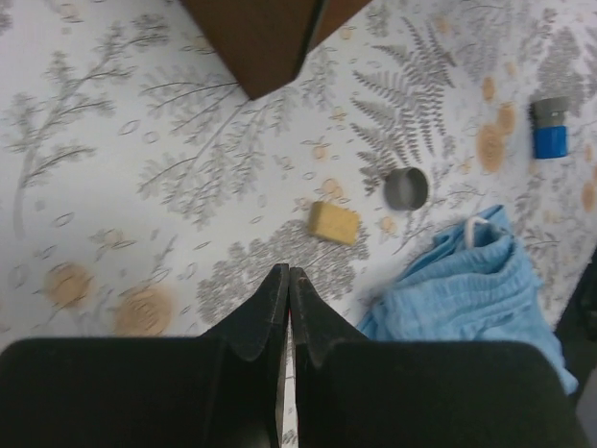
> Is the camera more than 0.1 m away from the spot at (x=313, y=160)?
yes
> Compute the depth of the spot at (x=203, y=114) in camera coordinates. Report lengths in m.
I'd estimate 0.211 m.
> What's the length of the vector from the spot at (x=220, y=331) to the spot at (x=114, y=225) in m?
0.132 m or so.
